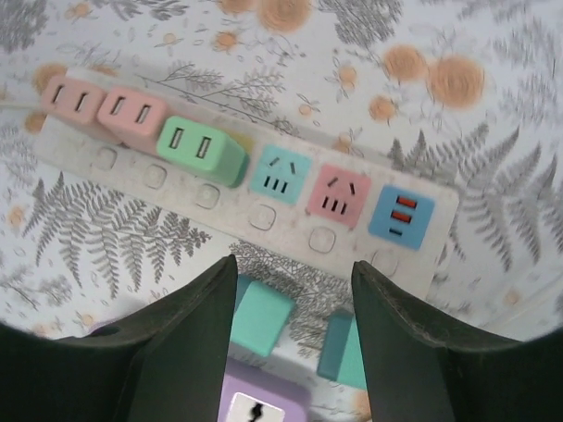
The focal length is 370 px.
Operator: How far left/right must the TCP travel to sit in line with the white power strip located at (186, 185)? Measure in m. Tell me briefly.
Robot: From here, 0.076 m to the left.
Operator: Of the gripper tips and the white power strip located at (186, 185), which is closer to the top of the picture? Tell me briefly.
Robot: The white power strip located at (186, 185) is nearer the top of the picture than the gripper tips.
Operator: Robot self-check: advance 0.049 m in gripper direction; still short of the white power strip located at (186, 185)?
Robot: Yes.
